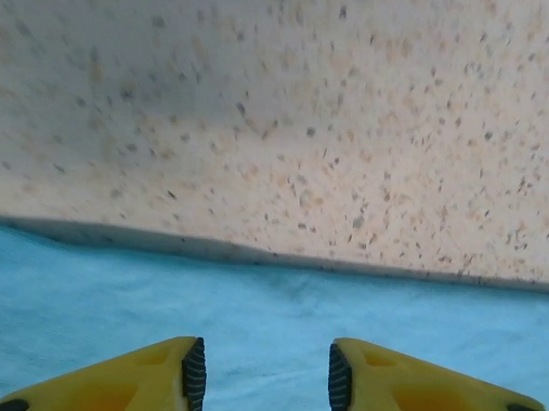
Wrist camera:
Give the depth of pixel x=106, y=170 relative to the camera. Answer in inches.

5.1 inches

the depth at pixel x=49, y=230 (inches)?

5.1 inches

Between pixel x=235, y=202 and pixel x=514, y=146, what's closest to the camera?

pixel x=235, y=202

